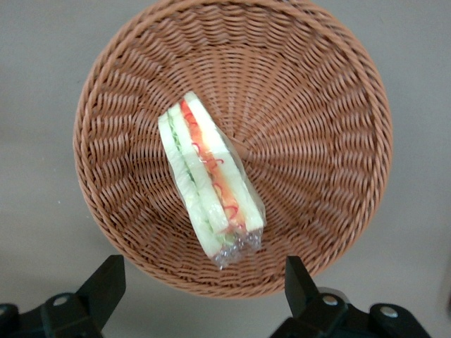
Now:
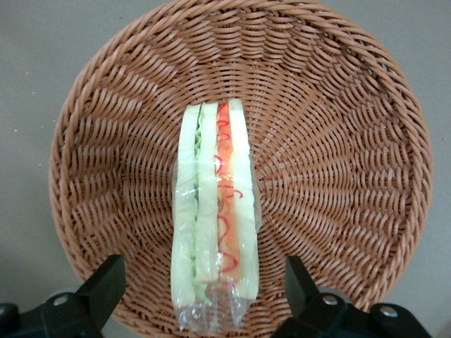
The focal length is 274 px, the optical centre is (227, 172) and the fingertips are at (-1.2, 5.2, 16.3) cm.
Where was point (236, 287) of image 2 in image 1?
[245, 225]
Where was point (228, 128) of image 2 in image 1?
[193, 117]
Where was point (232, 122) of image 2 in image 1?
[193, 112]
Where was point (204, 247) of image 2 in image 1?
[211, 210]
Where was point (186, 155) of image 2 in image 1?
[172, 154]
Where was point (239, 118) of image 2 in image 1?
[199, 106]
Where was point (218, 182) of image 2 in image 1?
[202, 161]
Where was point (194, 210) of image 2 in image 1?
[194, 188]
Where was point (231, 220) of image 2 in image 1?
[221, 182]
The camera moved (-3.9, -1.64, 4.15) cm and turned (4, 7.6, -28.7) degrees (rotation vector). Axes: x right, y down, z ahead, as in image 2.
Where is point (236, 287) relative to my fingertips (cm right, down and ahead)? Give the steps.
Same point in image 1: (245, 225)
Lens distortion: small
With the camera's turn undone = (245, 225) rotated by (-4, -7.6, 28.7) degrees = (177, 238)
Shift in x = 177 - 236 = -59 px
Pixels from centre = 177 - 227 = -50 px
Depth = (focal length * move right - pixels from centre * move ahead) / shift = (274 * (-3.9) - (-50) * 4.15) / (-59) = (-1068.6 - (-207.5)) / (-59) = -861.1 / (-59) = 14.6 cm
Right of the camera = (x - centre x) * depth / focal length = (236 - 227) * 14.6 / 274 = 0.5 cm
Down from the camera = (y - centre y) * depth / focal length = (287 - 172) * 14.6 / 274 = 6.1 cm
From the fingertips = (right, down, depth) - fingertips = (0.5, 6.1, 14.6) - (-1.2, 5.2, 16.3) = (1.7, 0.9, -1.7) cm
Between the fingers? yes
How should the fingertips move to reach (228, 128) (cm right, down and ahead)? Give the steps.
Same point in image 1: (193, 117)
Lens distortion: small
With the camera's turn undone = (193, 117) rotated by (-4, -7.6, 28.7) degrees = (184, 117)
Shift in x = 184 - 228 = -44 px
Pixels from centre = 184 - 227 = -43 px
Depth = (focal length * move right - pixels from centre * move ahead) / shift = (274 * (-3.9) - (-43) * 4.15) / (-44) = (-1068.6 - (-178.45)) / (-44) = -890.15 / (-44) = 20.2 cm
Right of the camera = (x - centre x) * depth / focal length = (228 - 227) * 20.2 / 274 = 0.1 cm
Down from the camera = (y - centre y) * depth / focal length = (128 - 172) * 20.2 / 274 = -3.2 cm
From the fingertips = (right, down, depth) - fingertips = (0.1, -3.2, 20.2) - (-1.2, 5.2, 16.3) = (1.3, -8.4, 3.9) cm
Between the fingers? no
